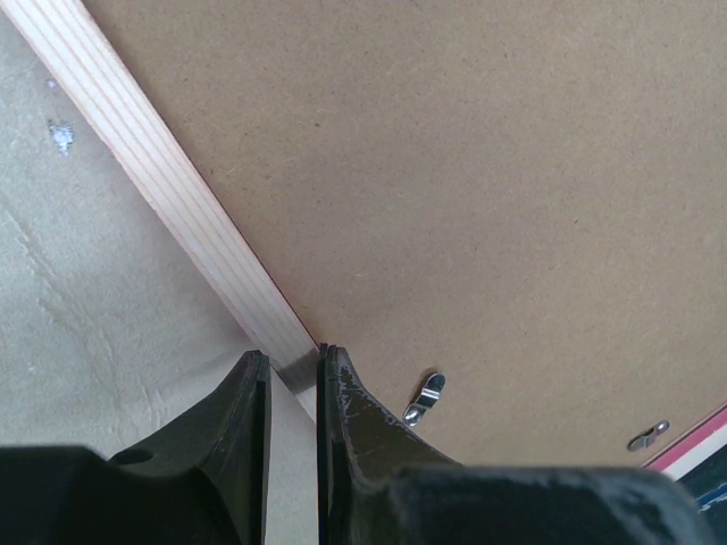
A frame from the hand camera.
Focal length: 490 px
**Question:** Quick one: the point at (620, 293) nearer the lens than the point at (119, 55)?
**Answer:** no

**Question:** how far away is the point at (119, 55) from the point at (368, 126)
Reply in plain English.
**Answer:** Best guess: 2.6 inches.

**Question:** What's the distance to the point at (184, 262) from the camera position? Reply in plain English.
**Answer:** 5.7 inches or so.

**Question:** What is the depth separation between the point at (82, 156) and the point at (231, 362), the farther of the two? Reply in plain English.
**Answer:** By about 1.5 inches.

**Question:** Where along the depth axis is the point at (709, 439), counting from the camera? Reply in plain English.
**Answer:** I'd estimate 9.7 inches.

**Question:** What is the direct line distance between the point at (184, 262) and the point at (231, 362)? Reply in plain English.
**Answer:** It's about 1.5 inches.

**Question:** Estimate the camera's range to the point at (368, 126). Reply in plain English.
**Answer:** Looks like 5.5 inches.

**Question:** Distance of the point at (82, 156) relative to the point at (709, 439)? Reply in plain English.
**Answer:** Best guess: 11.5 inches.

